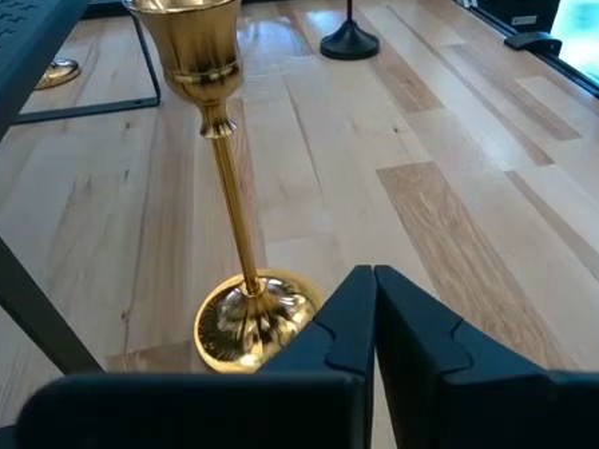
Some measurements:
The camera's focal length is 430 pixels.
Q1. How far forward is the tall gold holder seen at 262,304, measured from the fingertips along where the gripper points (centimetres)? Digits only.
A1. 9

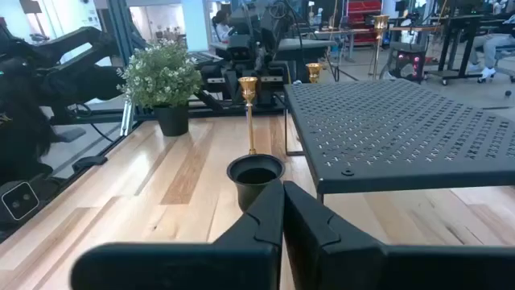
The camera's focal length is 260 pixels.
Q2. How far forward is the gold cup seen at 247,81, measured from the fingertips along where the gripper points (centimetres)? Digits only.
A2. 34

